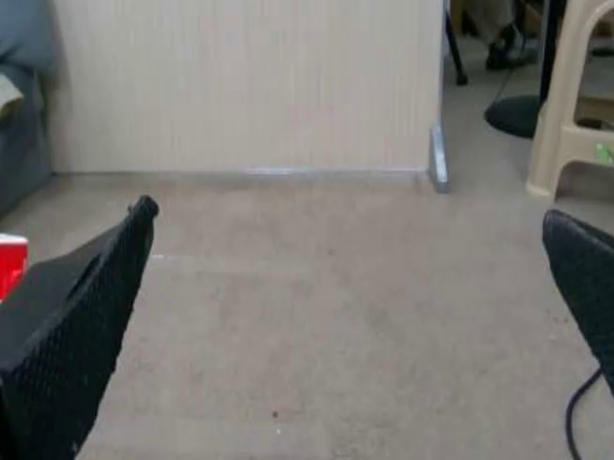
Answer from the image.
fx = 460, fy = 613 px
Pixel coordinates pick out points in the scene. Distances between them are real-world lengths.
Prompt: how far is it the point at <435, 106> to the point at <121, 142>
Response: about 3 ft

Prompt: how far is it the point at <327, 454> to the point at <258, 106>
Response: about 3 ft

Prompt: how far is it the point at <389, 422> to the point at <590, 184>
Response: about 3 ft

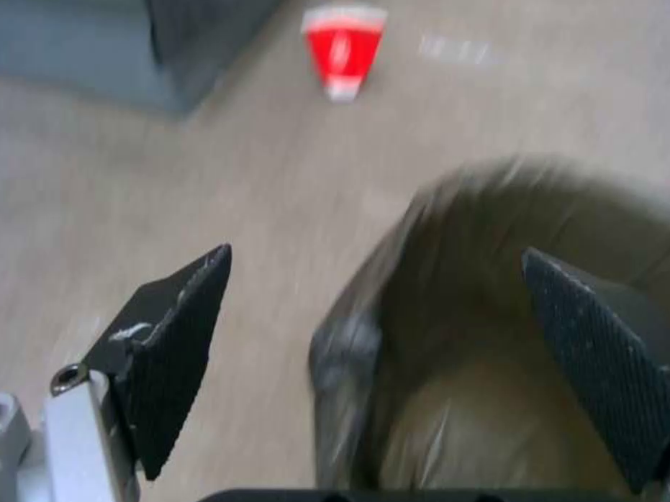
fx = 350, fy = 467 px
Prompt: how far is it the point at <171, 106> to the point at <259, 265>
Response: about 1 ft

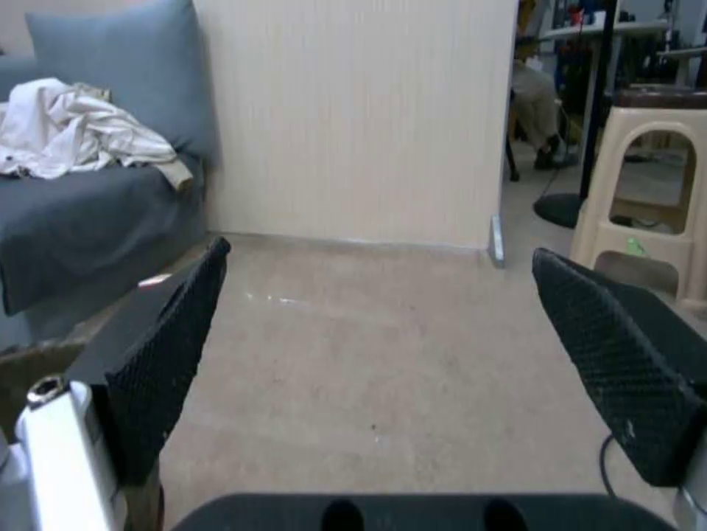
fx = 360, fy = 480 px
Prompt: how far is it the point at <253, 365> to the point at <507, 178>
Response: about 7 ft

